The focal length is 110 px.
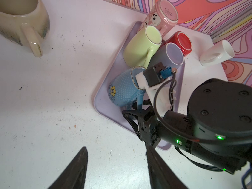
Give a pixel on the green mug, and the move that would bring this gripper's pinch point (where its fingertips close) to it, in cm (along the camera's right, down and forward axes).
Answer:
[140,47], offset (4.6, -16.8, 19.4)

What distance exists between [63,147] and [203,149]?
25.5 cm

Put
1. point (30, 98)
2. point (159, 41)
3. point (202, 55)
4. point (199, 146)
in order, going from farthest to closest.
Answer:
point (202, 55)
point (159, 41)
point (30, 98)
point (199, 146)

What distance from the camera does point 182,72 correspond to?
0.47 meters

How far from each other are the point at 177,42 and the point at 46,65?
15.49 inches

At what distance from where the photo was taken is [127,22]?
40.8 cm

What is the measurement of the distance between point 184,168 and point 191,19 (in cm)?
67.7

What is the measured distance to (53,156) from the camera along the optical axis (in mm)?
208

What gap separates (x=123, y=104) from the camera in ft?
0.89

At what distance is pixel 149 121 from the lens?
0.19 metres

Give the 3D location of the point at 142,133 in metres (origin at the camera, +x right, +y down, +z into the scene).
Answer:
(0.031, 0.071, 0.213)

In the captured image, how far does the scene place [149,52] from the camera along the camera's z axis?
0.28 m

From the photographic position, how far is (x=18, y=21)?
0.16 m

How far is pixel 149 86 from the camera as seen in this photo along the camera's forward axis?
0.633 feet

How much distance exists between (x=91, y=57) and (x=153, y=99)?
21.8 centimetres

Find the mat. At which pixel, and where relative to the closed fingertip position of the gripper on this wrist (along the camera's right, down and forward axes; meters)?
(104, 106), offset (-0.050, -0.020, 0.184)

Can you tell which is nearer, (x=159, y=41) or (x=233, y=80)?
(x=159, y=41)

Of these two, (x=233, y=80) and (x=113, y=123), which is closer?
(x=113, y=123)

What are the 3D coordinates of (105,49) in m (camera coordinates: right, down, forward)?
(-0.067, -0.132, 0.329)
